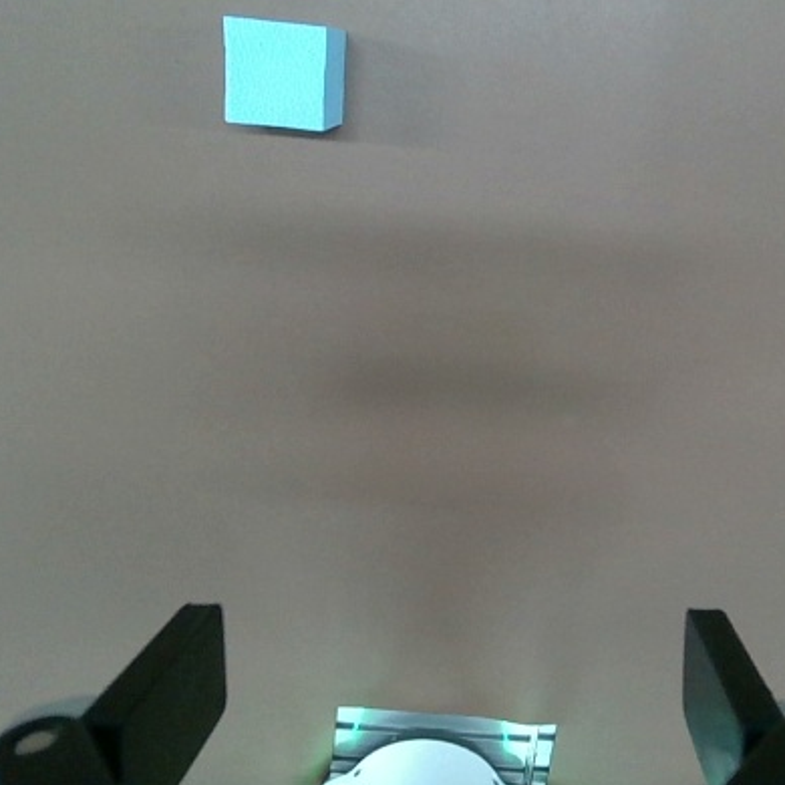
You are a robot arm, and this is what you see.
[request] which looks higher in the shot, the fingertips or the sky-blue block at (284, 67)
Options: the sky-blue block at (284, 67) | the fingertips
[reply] the sky-blue block at (284, 67)
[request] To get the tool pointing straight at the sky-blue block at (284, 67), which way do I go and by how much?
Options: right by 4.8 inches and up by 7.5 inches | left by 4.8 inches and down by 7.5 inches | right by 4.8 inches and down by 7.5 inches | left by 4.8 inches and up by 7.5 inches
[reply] left by 4.8 inches and up by 7.5 inches
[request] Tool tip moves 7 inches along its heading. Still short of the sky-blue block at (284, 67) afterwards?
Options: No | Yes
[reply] Yes
